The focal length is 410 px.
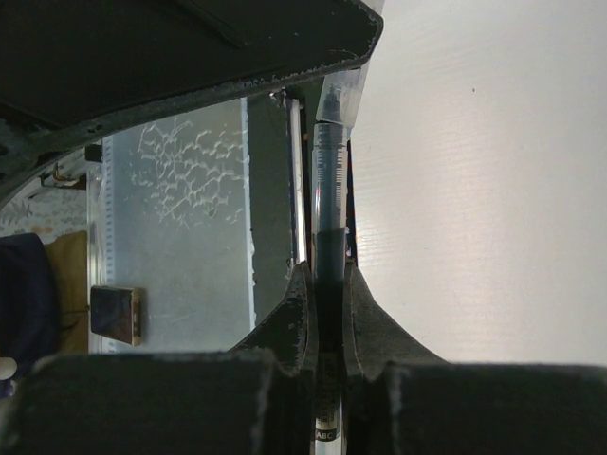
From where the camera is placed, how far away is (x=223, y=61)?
0.091 m

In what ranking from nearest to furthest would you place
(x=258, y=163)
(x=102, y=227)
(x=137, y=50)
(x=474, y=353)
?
1. (x=137, y=50)
2. (x=474, y=353)
3. (x=258, y=163)
4. (x=102, y=227)

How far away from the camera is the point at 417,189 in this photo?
0.278m

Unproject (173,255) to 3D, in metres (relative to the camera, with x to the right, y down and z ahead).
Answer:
(-0.157, 0.034, 0.510)

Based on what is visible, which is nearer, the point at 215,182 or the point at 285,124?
the point at 285,124

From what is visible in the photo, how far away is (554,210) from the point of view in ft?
0.709

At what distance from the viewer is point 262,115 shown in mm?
394

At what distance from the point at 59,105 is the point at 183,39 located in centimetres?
2.8

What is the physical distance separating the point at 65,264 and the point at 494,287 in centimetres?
98.1

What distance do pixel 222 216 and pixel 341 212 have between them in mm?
341

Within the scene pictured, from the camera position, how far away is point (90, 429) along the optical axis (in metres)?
0.032

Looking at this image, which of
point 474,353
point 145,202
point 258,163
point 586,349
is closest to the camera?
point 586,349

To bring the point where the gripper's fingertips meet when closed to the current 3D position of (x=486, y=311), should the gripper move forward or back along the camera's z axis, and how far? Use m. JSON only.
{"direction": "forward", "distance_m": 0.093}

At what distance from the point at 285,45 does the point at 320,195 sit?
0.037 meters

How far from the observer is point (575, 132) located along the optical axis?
21.0cm

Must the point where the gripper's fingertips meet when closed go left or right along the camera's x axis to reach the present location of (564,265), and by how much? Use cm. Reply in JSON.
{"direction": "right", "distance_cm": 13.2}

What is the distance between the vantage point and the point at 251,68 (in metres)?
0.094

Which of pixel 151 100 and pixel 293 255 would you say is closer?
pixel 151 100

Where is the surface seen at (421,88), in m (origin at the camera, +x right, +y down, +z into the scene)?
(0.082, -0.096, 0.278)

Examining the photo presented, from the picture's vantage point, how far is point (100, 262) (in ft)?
2.227

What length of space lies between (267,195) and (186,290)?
0.583 feet

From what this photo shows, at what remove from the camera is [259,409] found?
3.2cm

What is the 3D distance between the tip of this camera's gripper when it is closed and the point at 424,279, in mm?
144

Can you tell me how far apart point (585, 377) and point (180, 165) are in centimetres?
50.8

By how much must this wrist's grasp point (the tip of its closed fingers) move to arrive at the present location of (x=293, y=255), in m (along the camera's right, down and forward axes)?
(-0.019, 0.008, 0.210)

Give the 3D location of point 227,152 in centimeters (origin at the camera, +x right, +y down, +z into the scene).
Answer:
(-7.9, -7.9, 43.4)

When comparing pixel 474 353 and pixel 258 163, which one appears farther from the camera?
pixel 258 163
